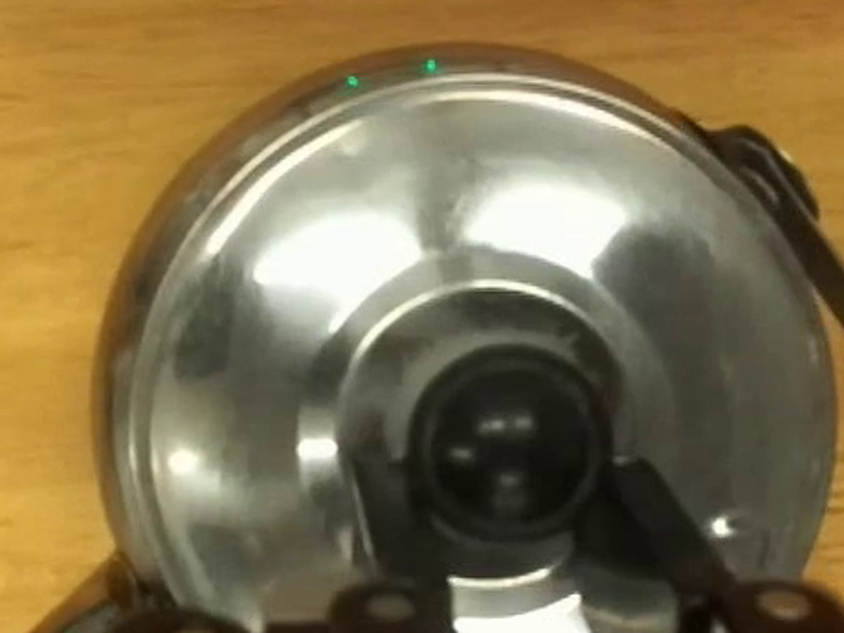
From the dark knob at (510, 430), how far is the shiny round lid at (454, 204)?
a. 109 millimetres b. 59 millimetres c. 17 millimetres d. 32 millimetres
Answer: d.
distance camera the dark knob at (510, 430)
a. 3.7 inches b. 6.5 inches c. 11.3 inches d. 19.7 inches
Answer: b.
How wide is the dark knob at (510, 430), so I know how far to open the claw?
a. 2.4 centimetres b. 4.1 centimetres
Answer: a.
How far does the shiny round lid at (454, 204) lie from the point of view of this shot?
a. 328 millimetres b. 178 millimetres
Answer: b.
